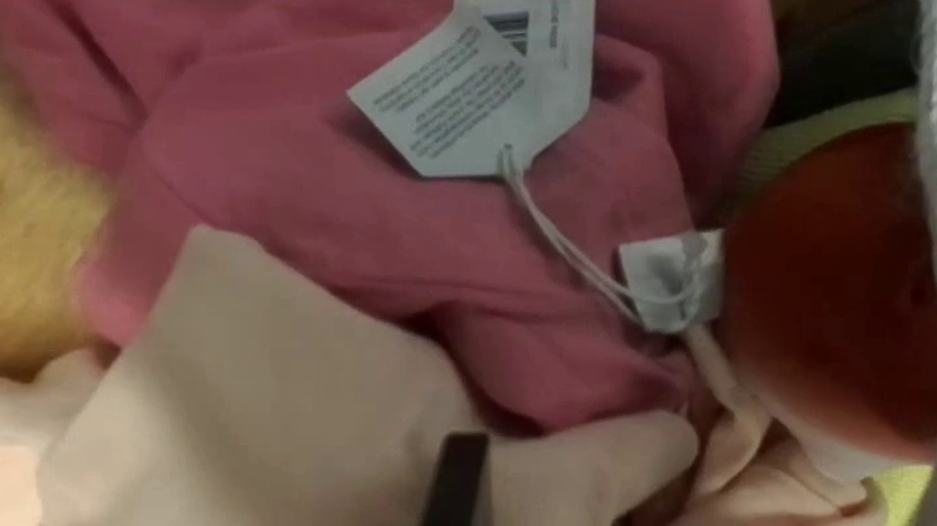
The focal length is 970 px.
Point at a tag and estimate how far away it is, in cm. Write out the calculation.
Pixel: (670, 266)
Endpoints: (669, 237), (685, 330)
Apparent size = √((685 − 669)² + (330 − 237)²) = 94 px
True size ≈ 1.9 cm
Depth = focal length × true size ÷ apparent size = 970 × 1.9 ÷ 94 = 19.6 cm
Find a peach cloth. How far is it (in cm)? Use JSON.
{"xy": [245, 449], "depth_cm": 17.1}
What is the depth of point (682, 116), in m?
0.215
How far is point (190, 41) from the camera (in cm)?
21.6
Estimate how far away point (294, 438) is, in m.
0.169
